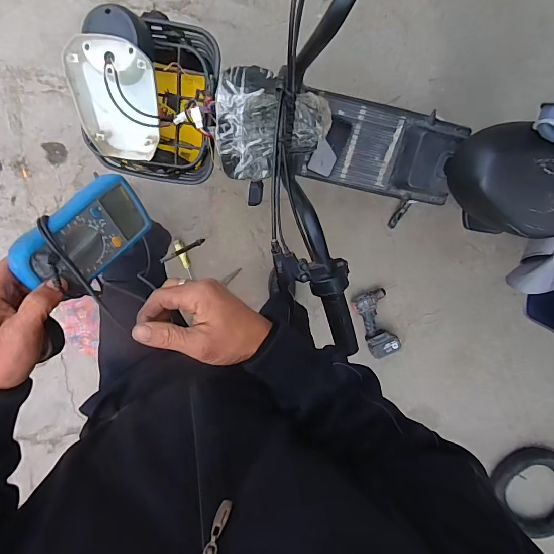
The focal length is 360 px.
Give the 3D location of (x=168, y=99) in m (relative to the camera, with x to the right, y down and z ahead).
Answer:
(-0.264, -0.433, 0.887)

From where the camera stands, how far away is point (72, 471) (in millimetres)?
315

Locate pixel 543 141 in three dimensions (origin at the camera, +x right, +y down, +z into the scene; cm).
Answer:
(50.7, -25.9, 69.3)

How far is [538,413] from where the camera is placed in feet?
4.51

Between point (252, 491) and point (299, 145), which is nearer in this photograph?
point (252, 491)

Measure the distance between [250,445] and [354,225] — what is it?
1.16 m

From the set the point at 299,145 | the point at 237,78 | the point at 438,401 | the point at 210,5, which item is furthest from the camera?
the point at 438,401

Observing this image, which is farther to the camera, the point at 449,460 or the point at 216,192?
the point at 216,192

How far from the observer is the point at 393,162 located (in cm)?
107.1

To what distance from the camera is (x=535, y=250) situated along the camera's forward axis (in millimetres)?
879

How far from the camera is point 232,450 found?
12.11 inches

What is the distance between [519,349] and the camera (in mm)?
1507

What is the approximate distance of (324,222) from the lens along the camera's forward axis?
4.724 feet

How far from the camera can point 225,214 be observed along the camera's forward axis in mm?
1348

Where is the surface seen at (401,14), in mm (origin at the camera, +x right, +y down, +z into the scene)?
(433, -914, 1267)

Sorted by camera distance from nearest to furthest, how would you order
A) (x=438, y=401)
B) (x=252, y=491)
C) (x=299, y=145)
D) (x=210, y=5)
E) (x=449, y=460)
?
1. (x=252, y=491)
2. (x=449, y=460)
3. (x=299, y=145)
4. (x=210, y=5)
5. (x=438, y=401)

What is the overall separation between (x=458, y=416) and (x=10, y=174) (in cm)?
189.5

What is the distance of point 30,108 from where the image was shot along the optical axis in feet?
4.17

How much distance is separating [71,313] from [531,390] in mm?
1646

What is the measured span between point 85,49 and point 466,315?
56.10 inches

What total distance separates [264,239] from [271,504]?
1.17m

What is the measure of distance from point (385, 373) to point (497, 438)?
48.2 centimetres

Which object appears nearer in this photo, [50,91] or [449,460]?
[449,460]
